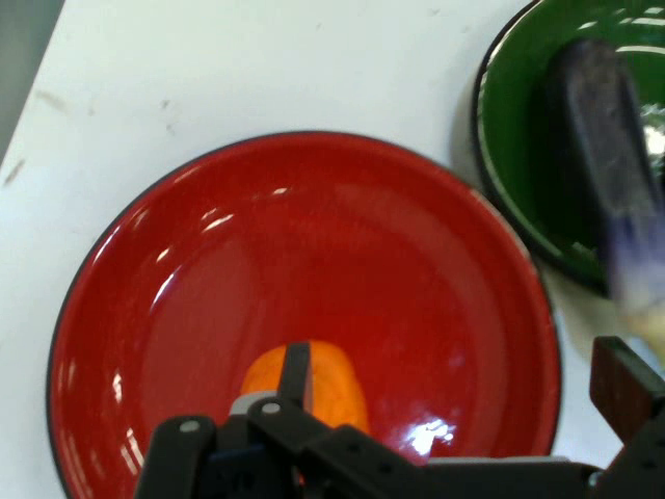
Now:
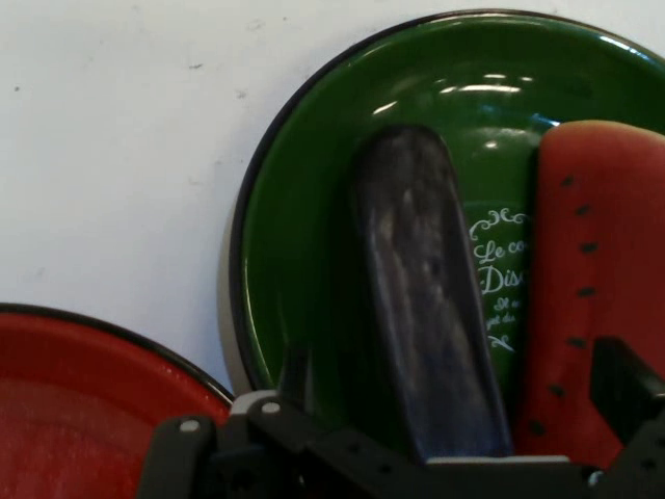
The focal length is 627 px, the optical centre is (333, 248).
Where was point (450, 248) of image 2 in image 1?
[624, 102]
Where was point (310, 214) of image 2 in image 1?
[517, 99]
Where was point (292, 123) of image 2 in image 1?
[509, 36]
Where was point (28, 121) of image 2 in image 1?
[327, 44]
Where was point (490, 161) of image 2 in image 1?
[647, 72]
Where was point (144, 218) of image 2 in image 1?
[403, 103]
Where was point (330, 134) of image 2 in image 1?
[532, 48]
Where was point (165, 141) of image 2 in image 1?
[415, 57]
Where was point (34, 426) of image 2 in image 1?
[345, 212]
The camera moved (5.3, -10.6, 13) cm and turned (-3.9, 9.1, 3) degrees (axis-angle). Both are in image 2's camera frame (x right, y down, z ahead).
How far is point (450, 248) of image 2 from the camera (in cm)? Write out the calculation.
In image 1: (624, 102)
Lens distortion: small
Without the rotation = (624, 102) rotated by (3.9, -9.1, -3) degrees = (506, 54)
Disparity in y = 54 − 248 = -194 px
Pixels from centre = 54 − 248 = -194 px
Depth = (focal length × move down − pixels from centre × move ahead) / disparity = (627 × (-10.6) − (-194) × 13) / (-194) = (-6646.2 − (-2522)) / (-194) = -4124.2 / (-194) = 21.3 cm
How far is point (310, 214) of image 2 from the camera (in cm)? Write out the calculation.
In image 1: (517, 99)
Lens distortion: small
Without the rotation = (517, 99) rotated by (3.9, -9.1, -3) degrees = (406, 52)
Disparity in y = 52 − 214 = -162 px
Pixels from centre = 52 − 248 = -196 px
Depth = (focal length × move down − pixels from centre × move ahead) / disparity = (627 × (-10.6) − (-196) × 13) / (-162) = (-6646.2 − (-2548)) / (-162) = -4098.2 / (-162) = 25.3 cm
